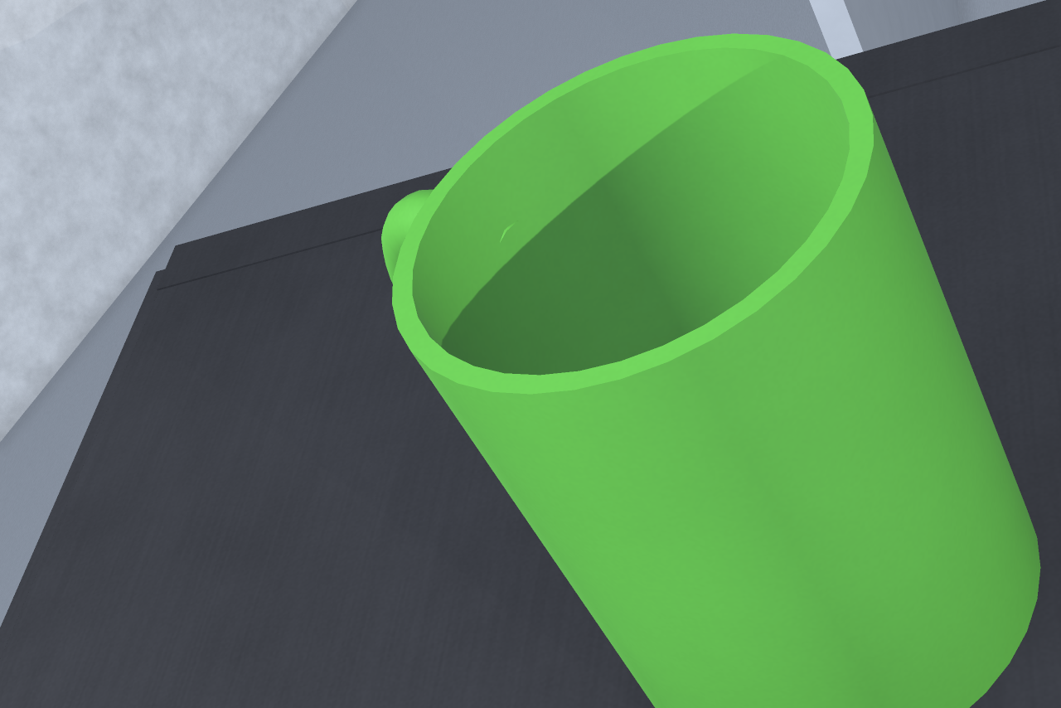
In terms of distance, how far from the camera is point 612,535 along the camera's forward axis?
0.701 ft

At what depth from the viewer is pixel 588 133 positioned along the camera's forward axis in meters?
0.244

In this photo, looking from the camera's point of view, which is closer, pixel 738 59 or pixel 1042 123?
pixel 738 59

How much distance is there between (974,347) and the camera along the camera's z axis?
0.949 ft

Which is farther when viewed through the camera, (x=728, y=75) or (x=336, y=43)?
(x=336, y=43)

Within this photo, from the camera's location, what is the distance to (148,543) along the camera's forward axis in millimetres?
352

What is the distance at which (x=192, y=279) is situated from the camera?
0.419 metres

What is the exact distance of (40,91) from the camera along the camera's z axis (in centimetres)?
332.3

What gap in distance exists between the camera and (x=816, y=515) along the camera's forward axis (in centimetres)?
20.9

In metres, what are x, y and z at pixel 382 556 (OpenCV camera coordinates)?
(-0.028, 0.038, 0.318)

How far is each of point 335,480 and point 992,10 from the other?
274.6cm

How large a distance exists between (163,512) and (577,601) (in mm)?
111

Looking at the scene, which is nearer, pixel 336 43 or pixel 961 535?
pixel 961 535

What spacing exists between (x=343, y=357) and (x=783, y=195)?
0.146 metres

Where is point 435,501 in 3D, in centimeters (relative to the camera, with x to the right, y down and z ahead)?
(-1.8, 2.8, 32.2)

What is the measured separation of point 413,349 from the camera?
0.697 feet

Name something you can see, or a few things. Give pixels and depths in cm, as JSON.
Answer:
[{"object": "mug", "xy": [749, 436], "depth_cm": 19.9}]

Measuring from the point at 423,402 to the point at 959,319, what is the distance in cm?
11.0
